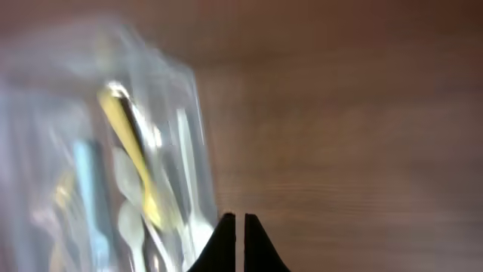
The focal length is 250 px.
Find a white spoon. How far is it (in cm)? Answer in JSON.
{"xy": [130, 226], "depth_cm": 27.2}
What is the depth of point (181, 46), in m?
0.239
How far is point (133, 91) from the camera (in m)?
0.256
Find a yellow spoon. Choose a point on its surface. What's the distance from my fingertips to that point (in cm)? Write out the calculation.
Where the fingertips would meet: pixel (238, 225), depth ≈ 9.5 cm
Yellow spoon: pixel (109, 102), depth ≈ 26.5 cm
Ahead = object depth - fingertip depth = 26.5 - 9.5 = 17.0 cm
Right of the fingertips ≈ -14.1 cm
Down from the fingertips ≈ -7.1 cm
Distance = √(ahead² + right² + down²) = √(17.0² + (-14.1)² + (-7.1)²) = 23.2 cm
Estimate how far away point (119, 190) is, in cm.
27.2
